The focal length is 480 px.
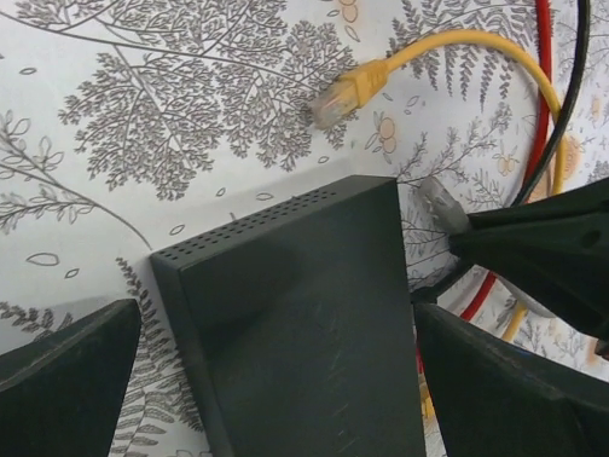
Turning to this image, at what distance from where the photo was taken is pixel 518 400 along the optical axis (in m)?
0.086

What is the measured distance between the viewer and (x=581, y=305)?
22.6 cm

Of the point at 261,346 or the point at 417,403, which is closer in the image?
the point at 261,346

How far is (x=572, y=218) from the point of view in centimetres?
20.6

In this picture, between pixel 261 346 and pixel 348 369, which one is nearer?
pixel 261 346

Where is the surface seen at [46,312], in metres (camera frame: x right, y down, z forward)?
(-0.079, 0.026, 0.140)

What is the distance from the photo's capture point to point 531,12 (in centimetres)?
28.8

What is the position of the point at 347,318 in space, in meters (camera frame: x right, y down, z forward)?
(0.017, 0.036, 0.190)

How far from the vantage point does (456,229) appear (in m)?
0.253

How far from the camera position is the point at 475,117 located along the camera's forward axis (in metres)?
0.268

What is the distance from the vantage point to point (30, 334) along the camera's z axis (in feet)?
0.451

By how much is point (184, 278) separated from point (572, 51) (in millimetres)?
311

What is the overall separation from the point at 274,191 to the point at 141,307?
0.067m

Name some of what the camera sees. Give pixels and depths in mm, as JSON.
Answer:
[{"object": "box", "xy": [302, 362], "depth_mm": 178}]

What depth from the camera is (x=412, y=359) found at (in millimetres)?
222

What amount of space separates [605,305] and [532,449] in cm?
15.8

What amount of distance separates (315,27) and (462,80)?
101mm
